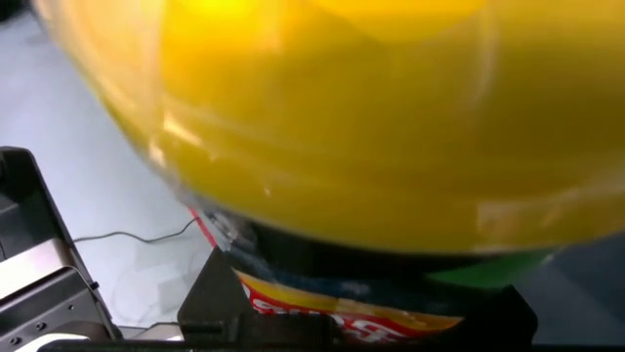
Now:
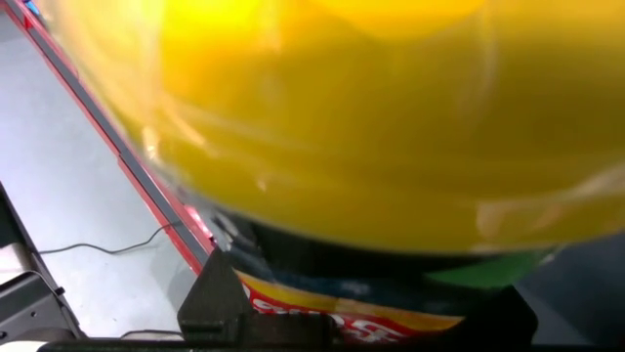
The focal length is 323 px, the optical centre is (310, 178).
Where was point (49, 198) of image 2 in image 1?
[89, 187]
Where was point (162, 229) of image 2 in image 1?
[194, 221]
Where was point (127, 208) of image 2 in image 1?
[161, 200]
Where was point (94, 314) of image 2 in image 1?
[130, 300]
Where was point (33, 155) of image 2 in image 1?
[75, 147]
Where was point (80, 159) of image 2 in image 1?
[117, 151]
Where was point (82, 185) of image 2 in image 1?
[119, 176]
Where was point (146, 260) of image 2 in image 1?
[179, 250]
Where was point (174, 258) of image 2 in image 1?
[205, 249]
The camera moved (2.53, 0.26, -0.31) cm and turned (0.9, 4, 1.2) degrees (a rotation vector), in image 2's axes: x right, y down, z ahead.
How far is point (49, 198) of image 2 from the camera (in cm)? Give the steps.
In image 1: (89, 187)
Lens distortion: small
With the camera's turn undone = (89, 187) rotated by (-0.9, -4, -1.2) degrees = (54, 198)
Parallax in x = 54 - 49 = 5 px, too small to triangulate
Estimated depth ~ 126.2 cm
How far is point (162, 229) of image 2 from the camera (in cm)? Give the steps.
In image 1: (194, 221)
Lens distortion: small
With the camera's turn undone = (194, 221) rotated by (-0.9, -4, -1.2) degrees = (169, 230)
Parallax in x = 169 - 162 = 7 px, too small to triangulate
Estimated depth ~ 120.8 cm
